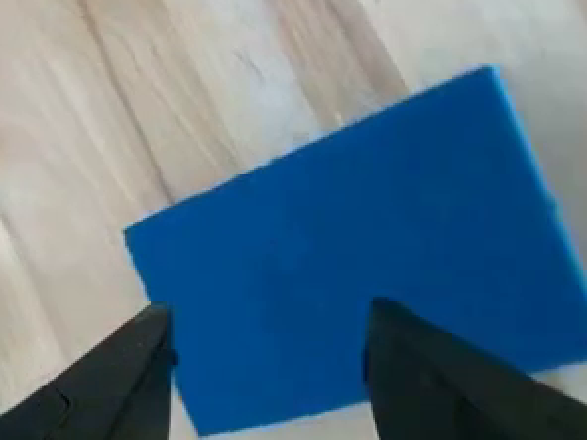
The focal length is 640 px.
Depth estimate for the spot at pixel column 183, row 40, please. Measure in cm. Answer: approximately 17.3cm
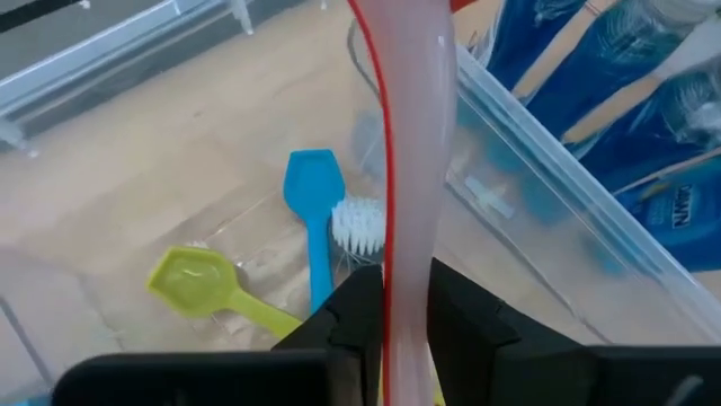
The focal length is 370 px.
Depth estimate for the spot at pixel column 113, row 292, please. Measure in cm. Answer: approximately 23.2cm
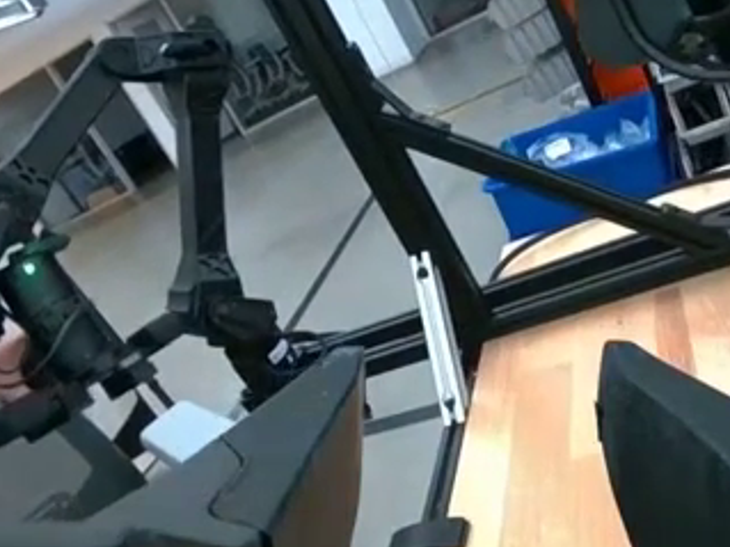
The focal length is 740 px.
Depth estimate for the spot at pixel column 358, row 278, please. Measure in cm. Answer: approximately 326.5cm
